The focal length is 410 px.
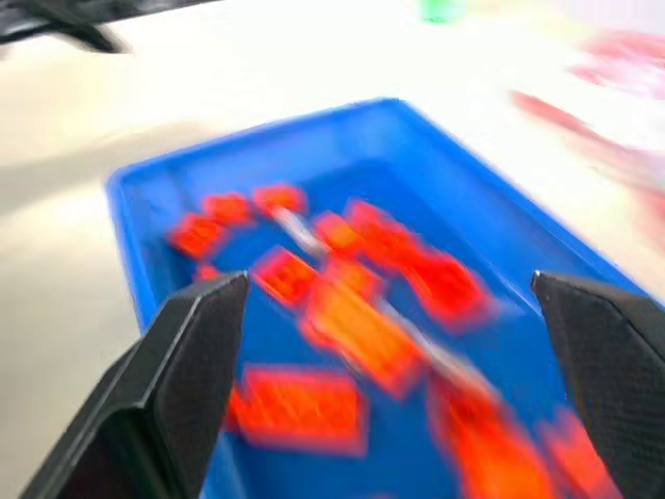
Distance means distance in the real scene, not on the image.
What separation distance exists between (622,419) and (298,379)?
14.6 cm

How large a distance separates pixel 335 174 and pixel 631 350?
267mm

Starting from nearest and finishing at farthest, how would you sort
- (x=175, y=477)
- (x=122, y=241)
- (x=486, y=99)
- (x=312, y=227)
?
(x=175, y=477)
(x=122, y=241)
(x=312, y=227)
(x=486, y=99)

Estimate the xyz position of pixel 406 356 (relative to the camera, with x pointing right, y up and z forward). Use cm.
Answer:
(3.9, -5.3, 20.4)

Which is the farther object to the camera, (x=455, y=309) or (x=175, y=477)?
(x=455, y=309)

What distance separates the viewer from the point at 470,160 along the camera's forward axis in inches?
9.71

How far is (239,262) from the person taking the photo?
10.23 inches

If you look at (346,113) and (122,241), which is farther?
(346,113)

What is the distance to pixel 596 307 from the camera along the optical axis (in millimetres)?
77

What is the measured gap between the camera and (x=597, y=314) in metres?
0.076

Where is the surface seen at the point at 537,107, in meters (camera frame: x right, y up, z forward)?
(0.210, 0.141, 0.406)

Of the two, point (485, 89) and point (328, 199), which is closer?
point (328, 199)

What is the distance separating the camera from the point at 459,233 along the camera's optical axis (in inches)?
10.52

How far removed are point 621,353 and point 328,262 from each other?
192 mm

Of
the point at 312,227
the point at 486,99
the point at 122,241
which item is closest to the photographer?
the point at 122,241

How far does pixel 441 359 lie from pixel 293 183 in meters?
0.171

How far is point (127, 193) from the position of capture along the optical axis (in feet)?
0.783

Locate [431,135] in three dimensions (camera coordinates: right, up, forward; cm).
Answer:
(6.9, 7.6, 27.2)

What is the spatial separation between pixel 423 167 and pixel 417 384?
0.503 feet

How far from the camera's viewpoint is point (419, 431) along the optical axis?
0.597ft

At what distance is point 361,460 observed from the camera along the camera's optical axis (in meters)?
0.174

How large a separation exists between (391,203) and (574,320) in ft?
0.695

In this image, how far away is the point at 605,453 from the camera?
0.076 metres
